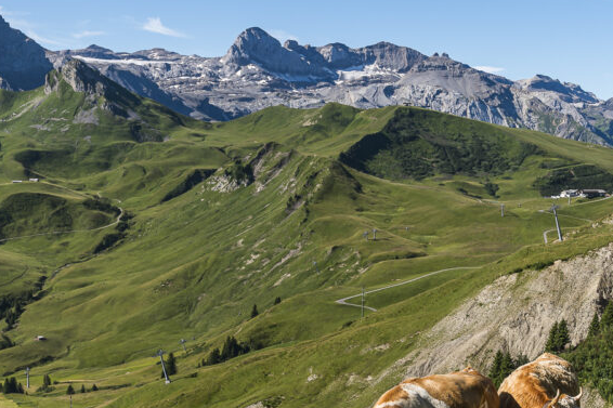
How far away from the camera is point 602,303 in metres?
75.4

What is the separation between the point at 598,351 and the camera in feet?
213

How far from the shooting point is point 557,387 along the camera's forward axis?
17.5 meters

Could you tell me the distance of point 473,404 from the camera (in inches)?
612

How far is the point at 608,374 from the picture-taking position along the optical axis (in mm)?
57659

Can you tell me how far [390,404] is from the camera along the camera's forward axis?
14.2 meters

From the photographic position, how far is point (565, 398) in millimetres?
14950
